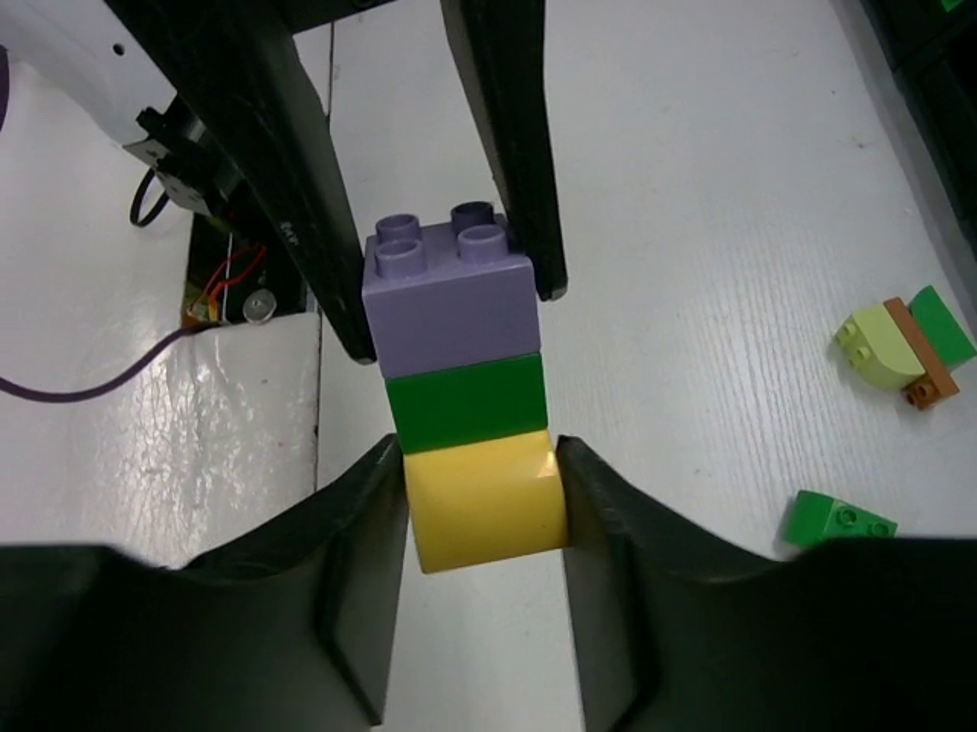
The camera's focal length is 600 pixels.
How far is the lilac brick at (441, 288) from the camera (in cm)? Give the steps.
Physical size ≈ 3.1 cm
Edge pixels: (364, 302), (532, 272)
Apparent size = √((532 − 364)² + (302 − 272)²) = 171 px
Distance = focal length × physical size / apparent size = 600 × 3.1 / 171 = 10.9 cm
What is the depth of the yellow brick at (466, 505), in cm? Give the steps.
Physical size ≈ 3.1 cm
Edge pixels: (411, 515), (561, 488)
Apparent size = √((561 − 411)² + (515 − 488)²) = 152 px
Distance = focal length × physical size / apparent size = 600 × 3.1 / 152 = 12.2 cm
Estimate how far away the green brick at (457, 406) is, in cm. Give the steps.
Physical size ≈ 3.1 cm
Edge pixels: (395, 418), (543, 390)
Apparent size = √((543 − 395)² + (418 − 390)²) = 151 px
Distance = focal length × physical size / apparent size = 600 × 3.1 / 151 = 12.3 cm
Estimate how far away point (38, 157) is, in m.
0.633
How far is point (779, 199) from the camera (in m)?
0.422
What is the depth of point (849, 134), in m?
0.426
